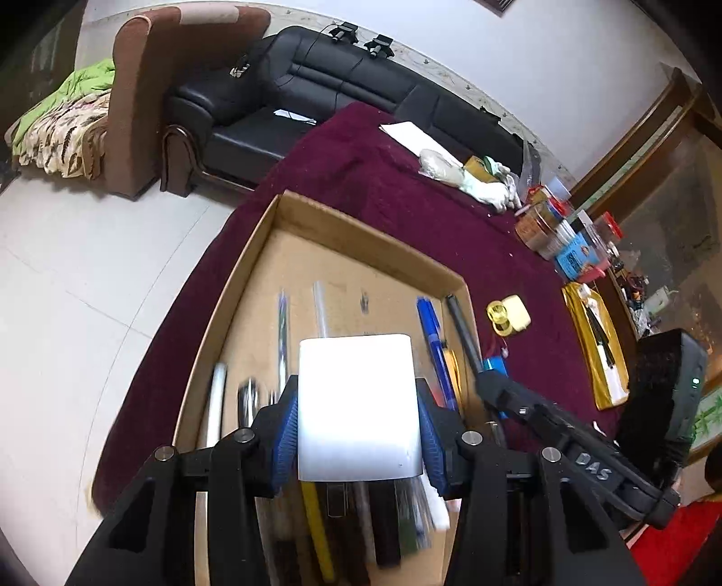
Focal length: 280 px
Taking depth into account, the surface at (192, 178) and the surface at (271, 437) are 134.7 centimeters apart.
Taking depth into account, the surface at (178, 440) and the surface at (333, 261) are 19.1 centimeters apart.
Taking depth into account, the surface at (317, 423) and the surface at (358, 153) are 41.5 centimeters apart.
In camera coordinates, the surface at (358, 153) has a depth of 39.0 centimeters.
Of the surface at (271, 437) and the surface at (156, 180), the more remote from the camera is the surface at (156, 180).
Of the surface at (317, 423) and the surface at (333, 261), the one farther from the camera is the surface at (333, 261).
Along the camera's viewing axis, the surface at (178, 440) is 10.2 centimeters out.
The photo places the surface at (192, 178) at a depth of 100.7 centimeters.
